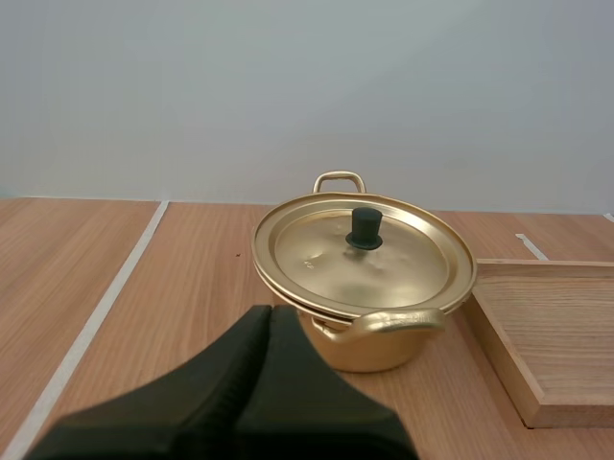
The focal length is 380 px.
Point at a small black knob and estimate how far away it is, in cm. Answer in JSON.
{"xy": [363, 237], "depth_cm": 27.6}
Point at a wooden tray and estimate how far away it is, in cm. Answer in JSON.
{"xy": [540, 315], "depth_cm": 32.4}
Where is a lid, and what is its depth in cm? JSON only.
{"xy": [348, 254], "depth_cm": 26.9}
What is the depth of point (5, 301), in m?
0.311
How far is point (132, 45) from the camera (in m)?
0.383
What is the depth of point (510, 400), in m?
0.259
